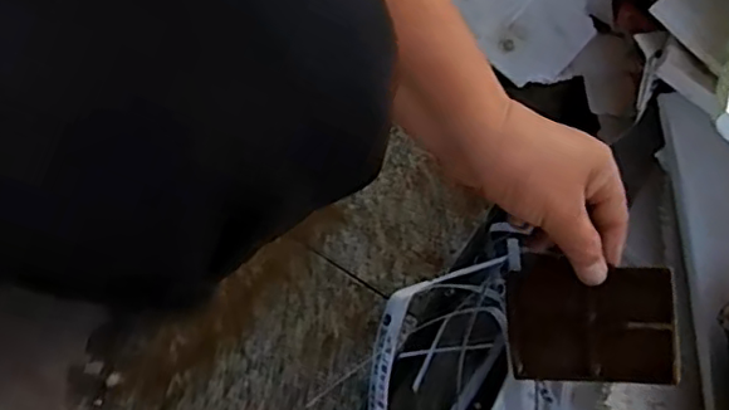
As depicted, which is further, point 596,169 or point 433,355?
point 433,355

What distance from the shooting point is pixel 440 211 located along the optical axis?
64.2 centimetres

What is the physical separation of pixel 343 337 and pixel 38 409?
245mm

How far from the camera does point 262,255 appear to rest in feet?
2.036

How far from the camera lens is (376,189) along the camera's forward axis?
2.136 feet

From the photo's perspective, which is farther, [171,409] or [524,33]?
[524,33]

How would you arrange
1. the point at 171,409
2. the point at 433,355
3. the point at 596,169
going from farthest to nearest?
1. the point at 433,355
2. the point at 171,409
3. the point at 596,169

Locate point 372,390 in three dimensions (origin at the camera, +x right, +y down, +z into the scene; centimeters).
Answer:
(0.6, 14.5, 57.1)

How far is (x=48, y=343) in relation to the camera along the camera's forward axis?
1.924 ft

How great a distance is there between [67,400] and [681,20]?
583 millimetres

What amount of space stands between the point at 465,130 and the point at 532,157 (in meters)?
0.041

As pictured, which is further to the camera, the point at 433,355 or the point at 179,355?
the point at 433,355

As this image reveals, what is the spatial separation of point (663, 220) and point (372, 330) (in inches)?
10.85

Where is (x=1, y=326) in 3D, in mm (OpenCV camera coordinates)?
(-290, 97, 583)

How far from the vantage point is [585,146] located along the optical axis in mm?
410

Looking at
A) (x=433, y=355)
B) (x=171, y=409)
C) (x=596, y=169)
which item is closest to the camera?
(x=596, y=169)

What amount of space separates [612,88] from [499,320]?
0.798 feet

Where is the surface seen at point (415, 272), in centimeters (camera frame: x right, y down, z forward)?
(4.3, 5.7, 62.0)

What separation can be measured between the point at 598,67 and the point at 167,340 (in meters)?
0.460

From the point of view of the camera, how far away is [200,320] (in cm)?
60.4

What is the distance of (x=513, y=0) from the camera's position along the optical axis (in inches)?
27.31

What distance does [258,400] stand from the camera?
1.897ft

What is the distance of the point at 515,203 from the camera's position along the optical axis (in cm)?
40.3
